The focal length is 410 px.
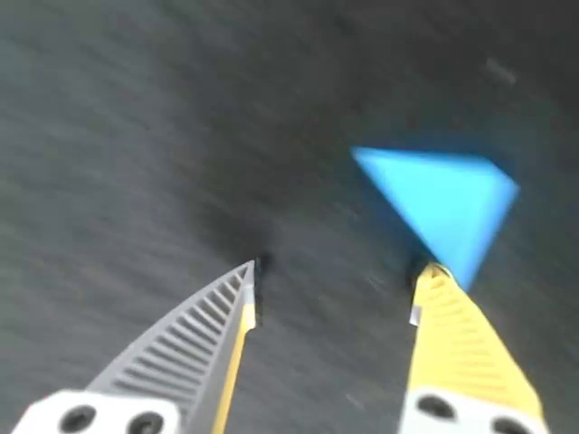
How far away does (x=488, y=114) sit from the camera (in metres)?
0.10

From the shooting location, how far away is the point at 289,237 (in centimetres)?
11.3

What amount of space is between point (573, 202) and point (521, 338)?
0.04 meters

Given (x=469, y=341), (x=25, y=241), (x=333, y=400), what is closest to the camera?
(x=469, y=341)

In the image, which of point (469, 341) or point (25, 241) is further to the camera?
point (25, 241)

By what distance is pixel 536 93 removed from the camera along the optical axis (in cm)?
9.6

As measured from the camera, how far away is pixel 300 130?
0.10 meters

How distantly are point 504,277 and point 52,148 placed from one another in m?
0.13

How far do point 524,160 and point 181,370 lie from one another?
0.309 ft

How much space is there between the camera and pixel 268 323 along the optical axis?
0.12 metres

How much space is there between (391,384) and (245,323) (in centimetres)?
6.0

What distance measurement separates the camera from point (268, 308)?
0.402 feet

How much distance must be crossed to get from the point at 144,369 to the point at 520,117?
0.10 meters

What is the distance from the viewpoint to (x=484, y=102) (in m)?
0.10

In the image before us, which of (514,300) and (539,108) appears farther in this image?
(514,300)

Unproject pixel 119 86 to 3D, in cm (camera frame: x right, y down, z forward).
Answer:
(-3.8, -3.0, 9.7)

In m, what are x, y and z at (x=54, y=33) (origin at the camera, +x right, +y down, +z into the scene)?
(-0.051, -0.040, 0.093)

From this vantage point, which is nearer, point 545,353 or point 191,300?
point 191,300

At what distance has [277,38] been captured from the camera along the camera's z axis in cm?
9.3

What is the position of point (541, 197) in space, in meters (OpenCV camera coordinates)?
(0.067, -0.004, 0.107)

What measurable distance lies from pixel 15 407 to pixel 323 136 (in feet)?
0.47

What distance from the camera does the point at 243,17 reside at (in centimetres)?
9.1

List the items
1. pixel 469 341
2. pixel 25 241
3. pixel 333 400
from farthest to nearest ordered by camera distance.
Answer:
pixel 333 400
pixel 25 241
pixel 469 341
